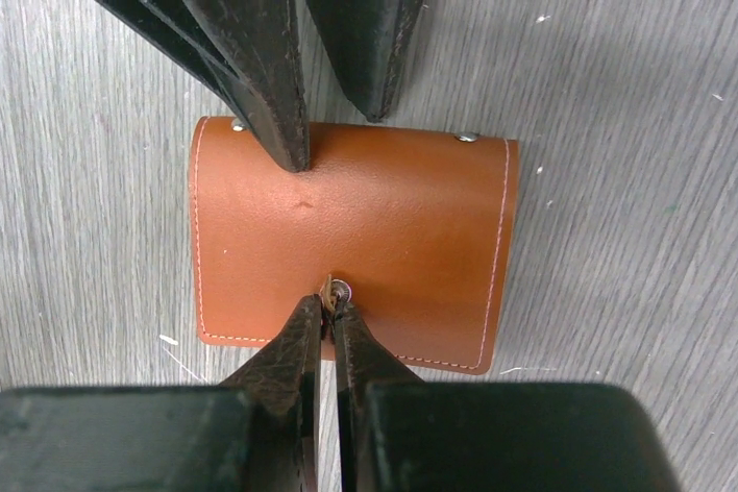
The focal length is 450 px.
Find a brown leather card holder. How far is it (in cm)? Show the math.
Position in the image: (402, 219)
Opposite edges: (191, 226), (507, 258)
Span in pixels = sqrt((507 - 191)**2 + (258 - 226)**2) = 318 px
Physical span ~ 10.3 cm
Depth = focal length * physical span / span in pixels = 450 * 10.3 / 318 = 14.6 cm
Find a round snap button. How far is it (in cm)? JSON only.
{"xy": [341, 290], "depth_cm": 14.8}
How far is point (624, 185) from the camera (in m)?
0.144
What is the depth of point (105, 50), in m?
0.160
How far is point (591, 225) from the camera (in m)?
0.150
